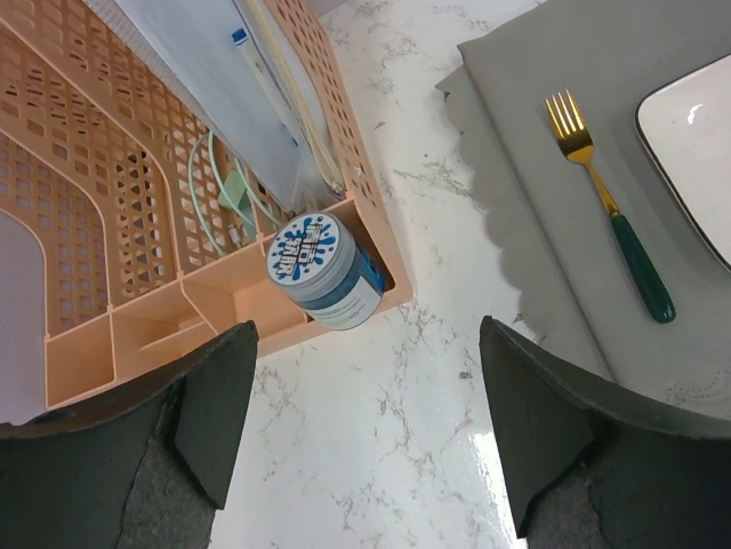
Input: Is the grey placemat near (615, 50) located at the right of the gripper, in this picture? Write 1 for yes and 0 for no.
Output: 1
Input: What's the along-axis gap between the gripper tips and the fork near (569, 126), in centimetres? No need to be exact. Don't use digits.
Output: twenty-four centimetres
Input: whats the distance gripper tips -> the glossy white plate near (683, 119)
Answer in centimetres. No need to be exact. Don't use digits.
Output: thirty-one centimetres
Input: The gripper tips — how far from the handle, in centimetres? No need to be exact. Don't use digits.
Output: twenty-five centimetres
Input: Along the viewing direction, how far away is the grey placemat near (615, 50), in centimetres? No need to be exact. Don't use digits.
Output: thirty-six centimetres
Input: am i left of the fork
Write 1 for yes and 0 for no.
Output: 1
